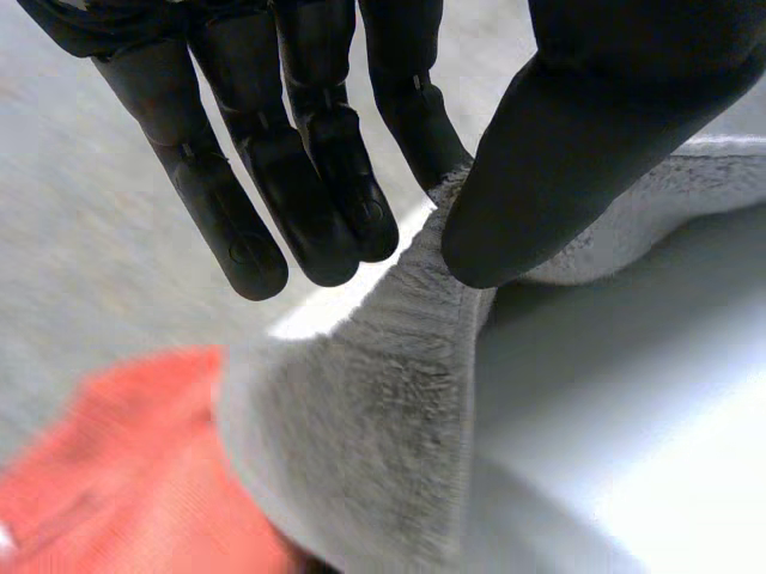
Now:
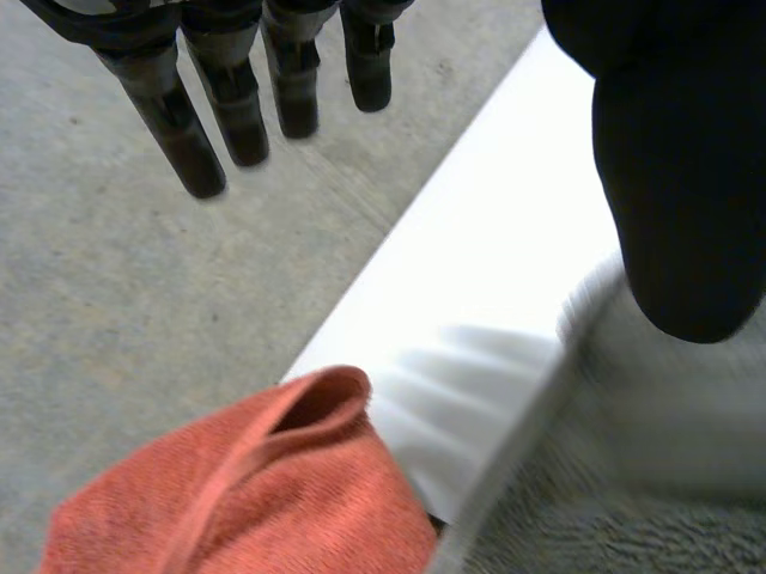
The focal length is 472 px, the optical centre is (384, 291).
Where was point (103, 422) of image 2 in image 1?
[102, 342]
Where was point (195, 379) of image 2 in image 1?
[186, 325]
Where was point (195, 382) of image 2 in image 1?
[186, 327]
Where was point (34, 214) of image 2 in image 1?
[89, 157]
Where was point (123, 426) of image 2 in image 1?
[117, 349]
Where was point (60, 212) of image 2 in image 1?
[111, 160]
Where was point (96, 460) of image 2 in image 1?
[88, 372]
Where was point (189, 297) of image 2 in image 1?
[198, 255]
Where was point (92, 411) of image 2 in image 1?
[95, 331]
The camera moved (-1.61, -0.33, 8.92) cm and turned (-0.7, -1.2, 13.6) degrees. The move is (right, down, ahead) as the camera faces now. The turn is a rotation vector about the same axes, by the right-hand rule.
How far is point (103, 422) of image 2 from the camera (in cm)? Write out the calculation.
Same point in image 1: (102, 342)
Lens distortion: small
Corrected for the turn = (102, 342) rotated by (0.7, 1.2, -13.6) degrees = (135, 398)
Parallax in x = 135 − 103 = 32 px
Pixels from centre = 135 − 384 = -249 px
Depth = (focal length × move right − pixels from centre × move ahead) / parallax = (472 × (-1.61) − (-249) × 8.92) / 32 = (-759.92 − (-2221.08)) / 32 = 1461.16 / 32 = 45.7 cm
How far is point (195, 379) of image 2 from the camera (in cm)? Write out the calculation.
Same point in image 1: (186, 325)
Lens distortion: small
Corrected for the turn = (186, 325) rotated by (0.7, 1.2, -13.6) degrees = (210, 363)
Parallax in y = 363 − 379 = -16 px
Pixels from centre = 363 − 291 = 72 px
Depth = (focal length × move down − pixels from centre × move ahead) / parallax = (472 × (-0.33) − 72 × 8.92) / (-16) = (-155.76 − 642.24) / (-16) = -798 / (-16) = 49.9 cm
